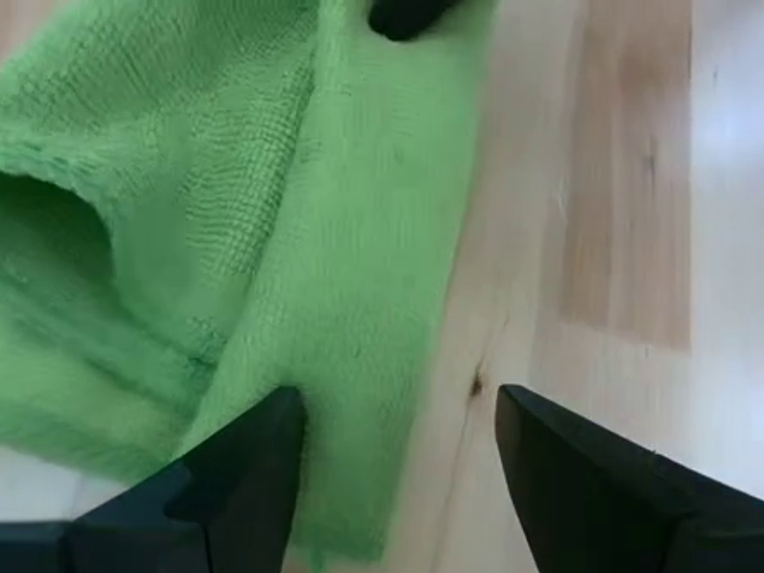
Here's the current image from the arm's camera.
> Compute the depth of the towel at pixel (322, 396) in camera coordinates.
Around 4.2 in.
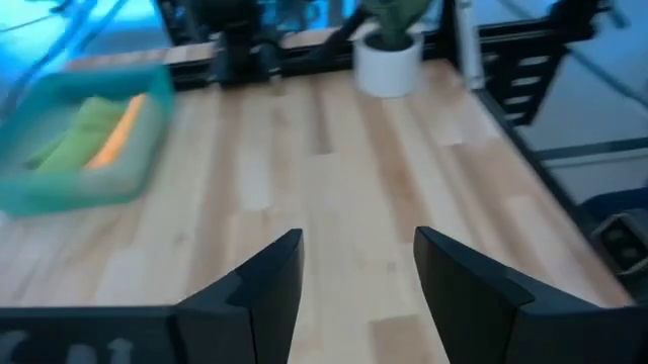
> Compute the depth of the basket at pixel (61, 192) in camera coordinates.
Around 14.8 in.
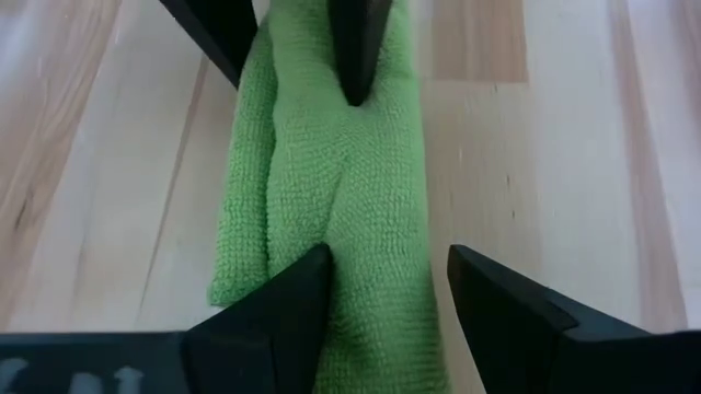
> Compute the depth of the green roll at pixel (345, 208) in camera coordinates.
Around 4.0 in.
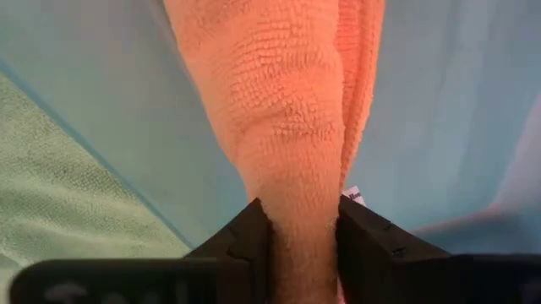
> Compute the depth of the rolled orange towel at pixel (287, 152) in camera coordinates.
Around 3.3 in.
